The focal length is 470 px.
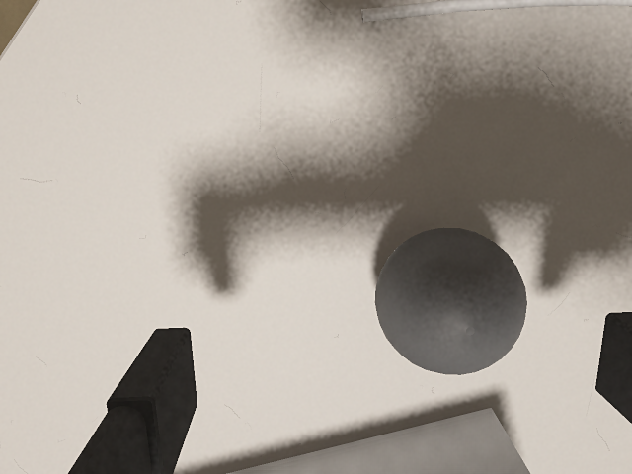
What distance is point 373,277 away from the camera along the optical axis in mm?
174

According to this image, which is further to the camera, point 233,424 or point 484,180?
point 233,424

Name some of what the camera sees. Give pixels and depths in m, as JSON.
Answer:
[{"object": "ball", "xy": [450, 301], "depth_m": 0.129}]

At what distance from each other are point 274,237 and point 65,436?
12.1cm

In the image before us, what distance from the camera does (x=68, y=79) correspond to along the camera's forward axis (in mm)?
159

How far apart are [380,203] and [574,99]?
73mm

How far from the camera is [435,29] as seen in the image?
0.505 ft

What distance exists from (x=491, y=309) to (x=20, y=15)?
1.197m

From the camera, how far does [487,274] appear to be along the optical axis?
0.131m

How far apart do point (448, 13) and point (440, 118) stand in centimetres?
3.3

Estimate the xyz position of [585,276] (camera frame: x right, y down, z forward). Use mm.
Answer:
(99, 15, 173)

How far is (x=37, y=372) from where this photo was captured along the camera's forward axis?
0.185 metres

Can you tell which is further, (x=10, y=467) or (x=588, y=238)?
(x=10, y=467)

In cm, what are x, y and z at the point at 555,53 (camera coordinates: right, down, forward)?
(7.9, -6.0, 15.5)

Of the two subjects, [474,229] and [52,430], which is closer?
[474,229]

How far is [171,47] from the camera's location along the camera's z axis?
0.156m

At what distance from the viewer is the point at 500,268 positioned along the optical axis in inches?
5.26

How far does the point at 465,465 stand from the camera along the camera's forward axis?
0.162 meters
